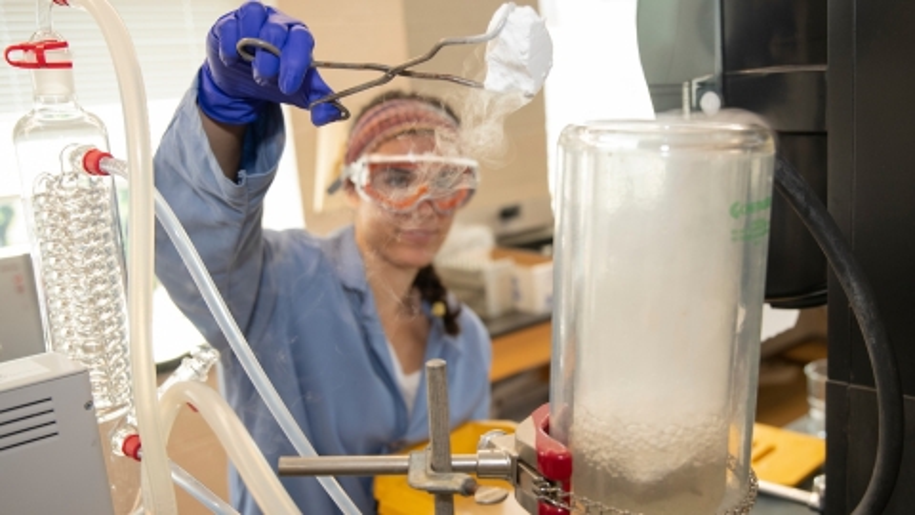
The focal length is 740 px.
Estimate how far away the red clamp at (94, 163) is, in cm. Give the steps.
Edge pixels: (82, 156), (111, 156)
Physical size: about 3.1 cm
Size in pixels = 111 - 82 = 29 px
Distance = focal length * physical size / size in pixels = 740 * 3.1 / 29 = 79.1 cm
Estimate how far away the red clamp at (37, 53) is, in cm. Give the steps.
Edge pixels: (6, 60), (70, 60)
Physical size: about 6.8 cm
Size in pixels = 70 - 6 = 64 px
Distance = focal length * physical size / size in pixels = 740 * 6.8 / 64 = 78.6 cm
